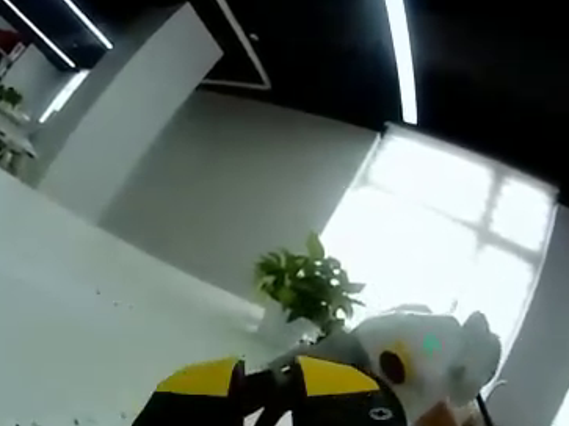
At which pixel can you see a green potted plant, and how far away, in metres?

x=304, y=282, 0.98m

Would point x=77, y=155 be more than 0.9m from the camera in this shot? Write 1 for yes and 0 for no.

1

